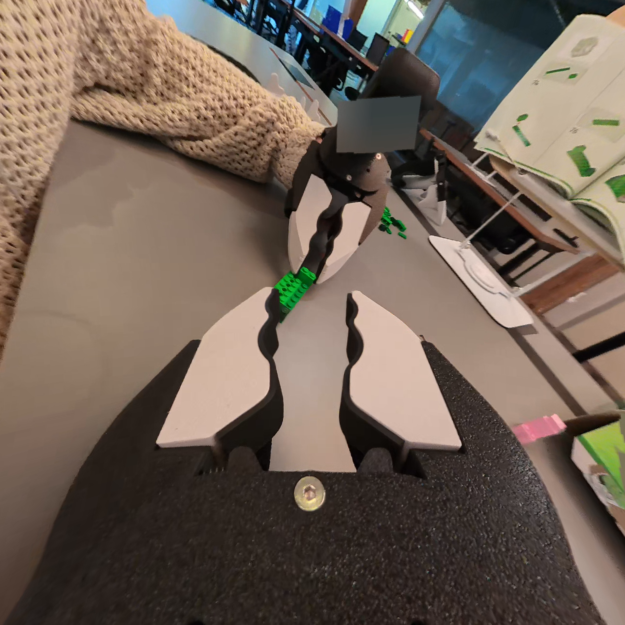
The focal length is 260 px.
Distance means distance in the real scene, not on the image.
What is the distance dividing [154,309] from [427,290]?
348 mm

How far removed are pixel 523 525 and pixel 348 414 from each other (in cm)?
3.9

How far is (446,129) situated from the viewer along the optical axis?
4.290 metres

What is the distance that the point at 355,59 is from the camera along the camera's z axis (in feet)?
8.819

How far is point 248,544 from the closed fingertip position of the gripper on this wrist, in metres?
0.112

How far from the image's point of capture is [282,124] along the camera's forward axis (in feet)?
0.949

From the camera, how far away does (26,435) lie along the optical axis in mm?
115

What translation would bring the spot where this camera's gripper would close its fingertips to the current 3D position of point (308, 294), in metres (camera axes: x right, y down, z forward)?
(-0.004, -0.008, 0.116)

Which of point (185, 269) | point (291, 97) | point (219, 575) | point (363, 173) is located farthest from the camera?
point (291, 97)

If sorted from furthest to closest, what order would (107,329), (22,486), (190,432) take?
(107,329) → (22,486) → (190,432)

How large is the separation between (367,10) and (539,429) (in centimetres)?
697.2

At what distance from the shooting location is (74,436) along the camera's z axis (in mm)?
121

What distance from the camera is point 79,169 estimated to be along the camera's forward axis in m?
0.218

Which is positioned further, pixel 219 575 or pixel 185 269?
pixel 185 269

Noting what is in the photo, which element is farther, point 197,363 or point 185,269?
point 185,269

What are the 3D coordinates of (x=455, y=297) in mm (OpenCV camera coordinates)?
(229, -24, 421)

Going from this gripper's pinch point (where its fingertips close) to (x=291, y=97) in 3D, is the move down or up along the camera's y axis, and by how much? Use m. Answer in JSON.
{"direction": "up", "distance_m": 0.234}

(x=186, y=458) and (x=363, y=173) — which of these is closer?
(x=186, y=458)

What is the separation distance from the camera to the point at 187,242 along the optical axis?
8.88 inches

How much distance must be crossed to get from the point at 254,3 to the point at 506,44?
403.9cm

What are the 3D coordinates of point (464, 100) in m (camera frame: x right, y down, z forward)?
(2.339, -3.260, 4.031)

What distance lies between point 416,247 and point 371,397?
1.503 ft

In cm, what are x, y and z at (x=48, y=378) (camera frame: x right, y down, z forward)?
(-13.0, 3.3, 12.9)

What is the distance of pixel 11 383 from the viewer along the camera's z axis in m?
0.122

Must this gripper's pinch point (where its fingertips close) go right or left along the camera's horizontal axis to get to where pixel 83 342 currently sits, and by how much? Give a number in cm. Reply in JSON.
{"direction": "left", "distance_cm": 12.7}

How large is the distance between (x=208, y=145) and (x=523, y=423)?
44.6cm

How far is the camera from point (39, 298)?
148 millimetres
